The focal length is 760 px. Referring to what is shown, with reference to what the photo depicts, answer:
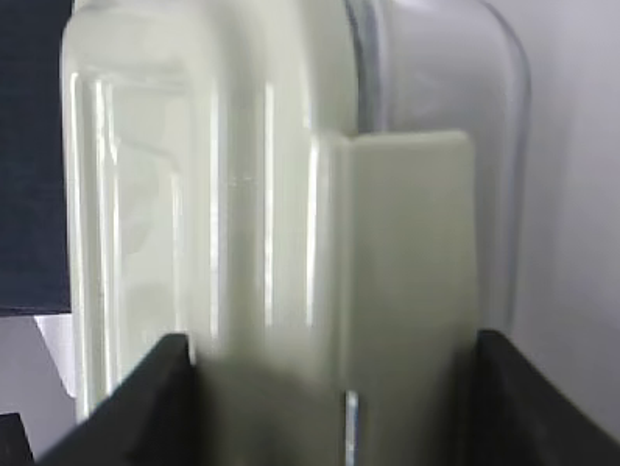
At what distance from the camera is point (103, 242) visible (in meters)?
0.133

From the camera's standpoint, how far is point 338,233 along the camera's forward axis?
0.088 meters

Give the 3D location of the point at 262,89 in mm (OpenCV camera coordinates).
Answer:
(-6, -17, 92)

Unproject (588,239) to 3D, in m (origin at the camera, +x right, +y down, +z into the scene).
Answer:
(0.043, 0.001, 0.117)

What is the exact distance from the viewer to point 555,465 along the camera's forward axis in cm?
8.0

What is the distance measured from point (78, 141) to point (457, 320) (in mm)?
74

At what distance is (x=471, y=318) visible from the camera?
0.330 ft

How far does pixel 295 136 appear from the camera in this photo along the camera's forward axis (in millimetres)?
89

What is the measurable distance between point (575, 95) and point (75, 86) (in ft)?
0.269

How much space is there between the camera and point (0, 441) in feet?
2.169

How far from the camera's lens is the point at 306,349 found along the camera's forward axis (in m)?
0.093

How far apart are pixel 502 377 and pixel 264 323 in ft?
0.104

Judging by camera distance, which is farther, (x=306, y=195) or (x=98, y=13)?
(x=98, y=13)

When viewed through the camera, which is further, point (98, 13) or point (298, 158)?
point (98, 13)

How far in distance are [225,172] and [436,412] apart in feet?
0.136

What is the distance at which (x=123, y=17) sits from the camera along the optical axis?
0.113 m

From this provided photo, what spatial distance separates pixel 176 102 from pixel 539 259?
0.065 metres

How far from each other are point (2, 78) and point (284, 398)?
305 millimetres

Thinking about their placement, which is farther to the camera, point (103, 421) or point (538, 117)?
point (538, 117)

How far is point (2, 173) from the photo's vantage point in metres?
0.369

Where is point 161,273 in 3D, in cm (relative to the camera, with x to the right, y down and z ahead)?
(-2.2, 0.6, 11.5)
